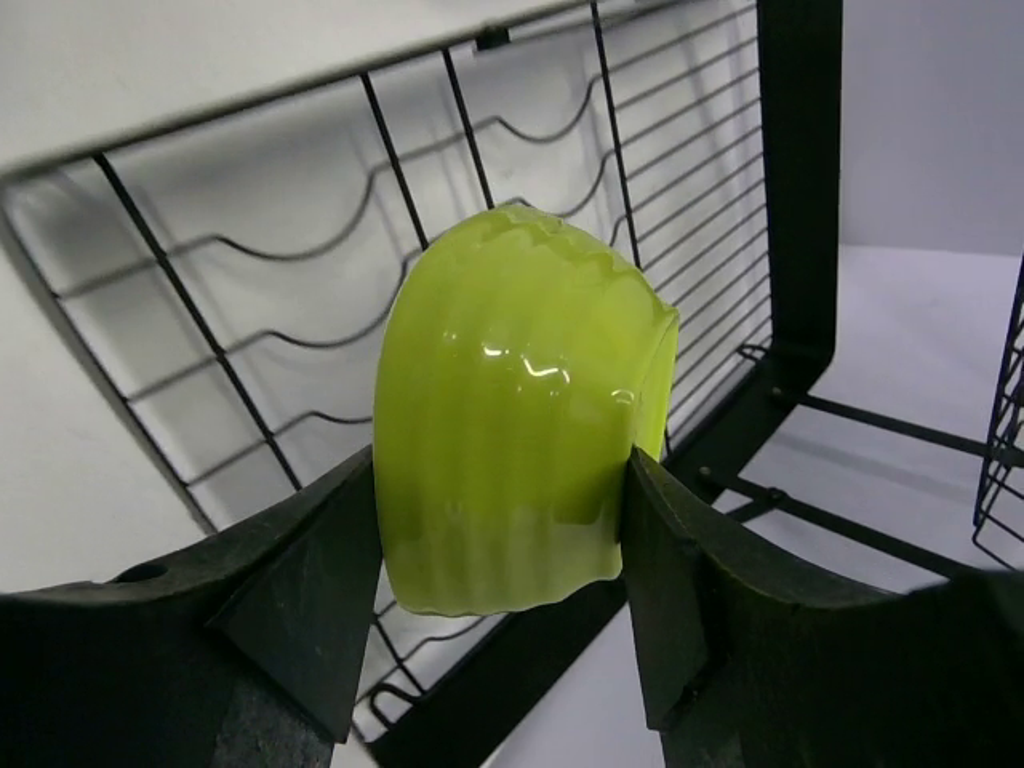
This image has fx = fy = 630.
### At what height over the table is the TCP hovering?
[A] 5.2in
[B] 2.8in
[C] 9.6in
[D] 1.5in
A

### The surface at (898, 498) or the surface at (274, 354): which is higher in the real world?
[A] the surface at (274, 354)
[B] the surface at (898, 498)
B

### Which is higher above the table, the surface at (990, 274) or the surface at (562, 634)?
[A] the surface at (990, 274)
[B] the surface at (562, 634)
A

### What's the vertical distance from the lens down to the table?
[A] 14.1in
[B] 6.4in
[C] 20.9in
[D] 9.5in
D

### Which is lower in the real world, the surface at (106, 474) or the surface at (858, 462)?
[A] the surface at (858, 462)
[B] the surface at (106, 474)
B

